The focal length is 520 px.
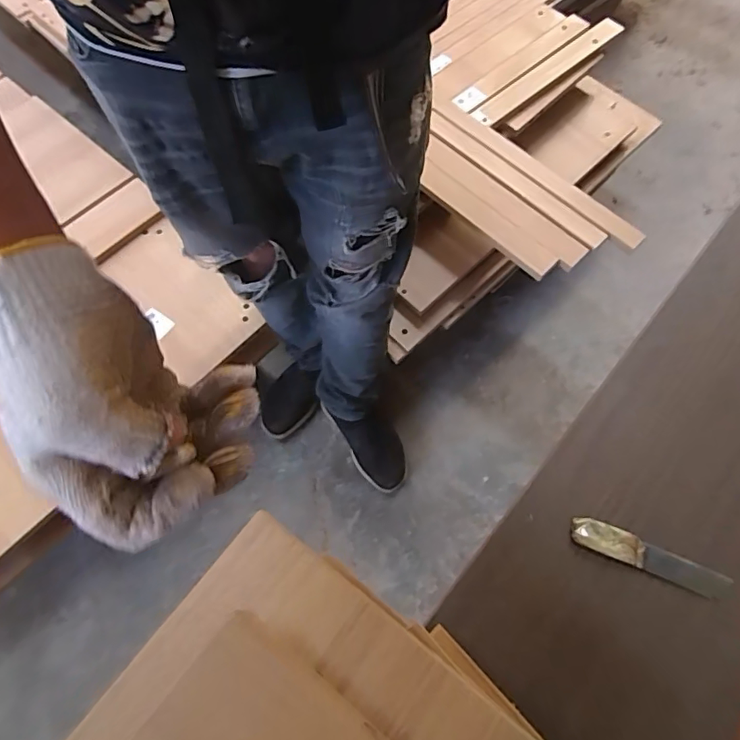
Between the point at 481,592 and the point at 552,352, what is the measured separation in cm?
84.1

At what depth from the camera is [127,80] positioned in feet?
1.599

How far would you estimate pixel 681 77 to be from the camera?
136.8 cm

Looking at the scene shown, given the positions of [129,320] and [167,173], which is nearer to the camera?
[129,320]

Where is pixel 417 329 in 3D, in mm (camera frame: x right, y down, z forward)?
(89, -75, 951)

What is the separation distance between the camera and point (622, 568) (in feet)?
1.145

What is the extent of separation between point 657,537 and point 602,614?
0.065 meters

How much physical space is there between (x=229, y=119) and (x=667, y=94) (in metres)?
1.357

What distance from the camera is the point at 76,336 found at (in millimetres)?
233

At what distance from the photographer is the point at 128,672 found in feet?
0.602

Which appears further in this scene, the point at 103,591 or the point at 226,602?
the point at 103,591

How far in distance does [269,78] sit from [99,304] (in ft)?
1.050

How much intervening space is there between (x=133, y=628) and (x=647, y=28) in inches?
75.39

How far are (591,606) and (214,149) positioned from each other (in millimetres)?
526

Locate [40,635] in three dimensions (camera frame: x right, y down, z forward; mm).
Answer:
(-536, 431, 907)

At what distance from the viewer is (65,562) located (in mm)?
979

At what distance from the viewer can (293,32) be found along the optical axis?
437 millimetres

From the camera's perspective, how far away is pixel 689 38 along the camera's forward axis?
4.936ft

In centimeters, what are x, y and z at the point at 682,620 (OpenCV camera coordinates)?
(20.4, 16.3, 33.9)

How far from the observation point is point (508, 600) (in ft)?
1.124

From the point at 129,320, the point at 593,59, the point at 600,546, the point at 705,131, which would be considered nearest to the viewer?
the point at 129,320

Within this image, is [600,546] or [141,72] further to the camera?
[141,72]

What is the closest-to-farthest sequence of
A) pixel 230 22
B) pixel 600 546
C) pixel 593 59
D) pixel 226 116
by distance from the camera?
pixel 600 546
pixel 230 22
pixel 226 116
pixel 593 59
